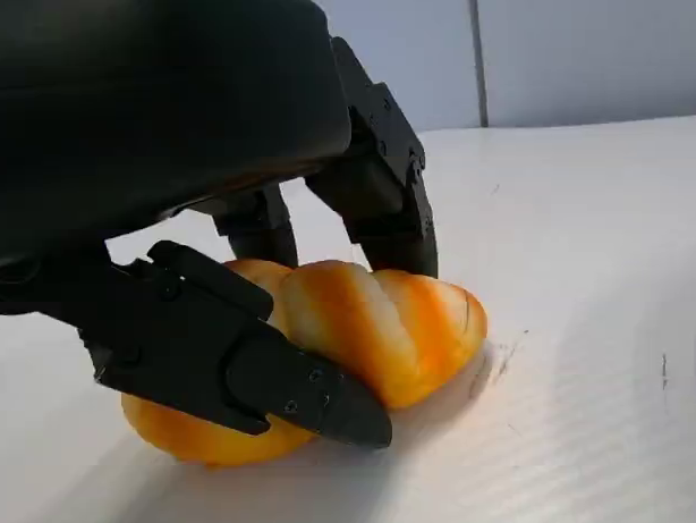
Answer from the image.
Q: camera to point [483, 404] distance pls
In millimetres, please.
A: It's 130 mm away.
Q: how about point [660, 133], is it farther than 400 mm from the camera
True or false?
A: false
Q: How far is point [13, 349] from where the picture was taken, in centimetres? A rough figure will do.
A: Maybe 22 cm.
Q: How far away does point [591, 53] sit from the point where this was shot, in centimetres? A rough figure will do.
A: I'd estimate 35 cm.
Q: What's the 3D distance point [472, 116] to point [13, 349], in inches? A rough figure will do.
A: Roughly 16 in in a straight line.
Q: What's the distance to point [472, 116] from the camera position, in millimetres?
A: Around 431 mm.
